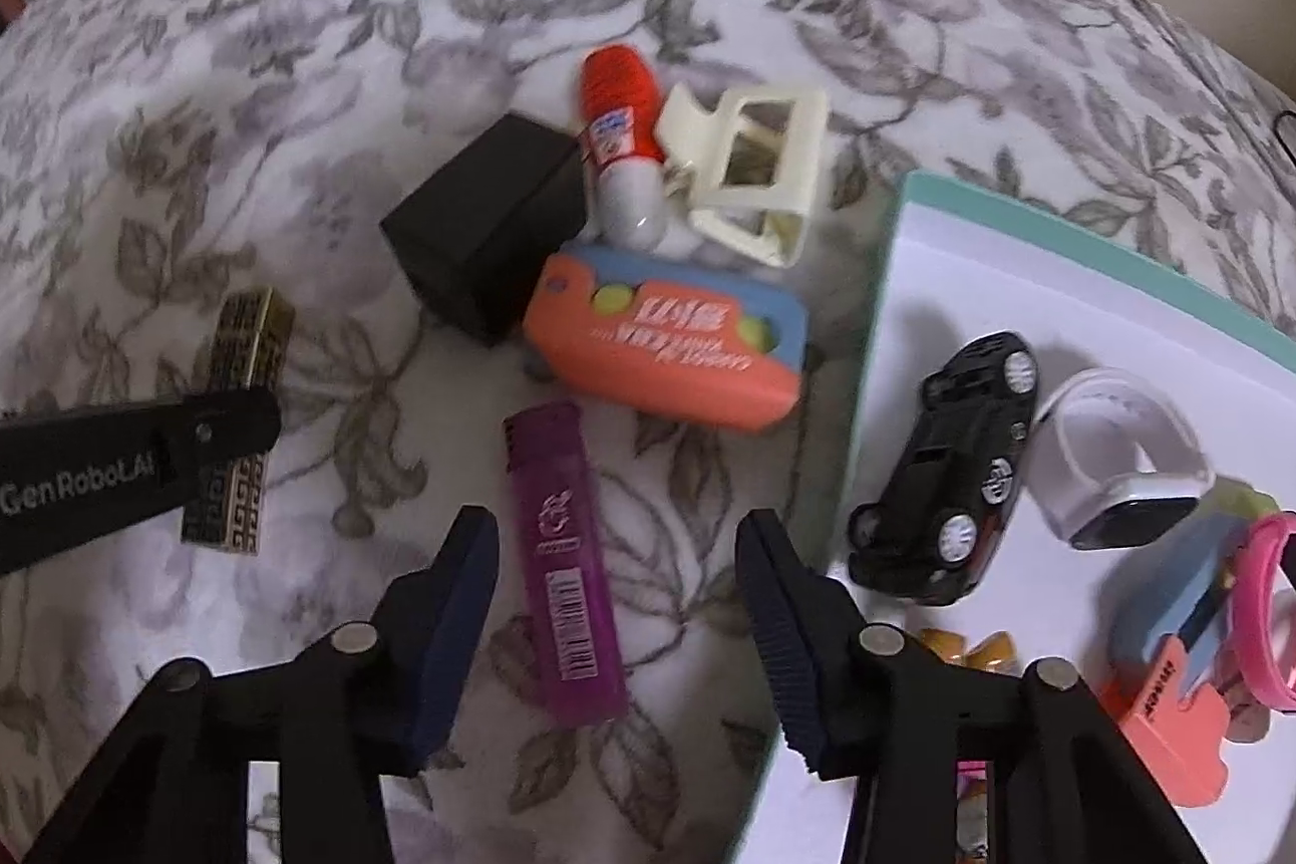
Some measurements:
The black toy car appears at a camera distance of 5 inches.
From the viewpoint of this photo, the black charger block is 6 inches away.
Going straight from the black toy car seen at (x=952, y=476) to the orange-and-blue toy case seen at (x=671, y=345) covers 3 inches.
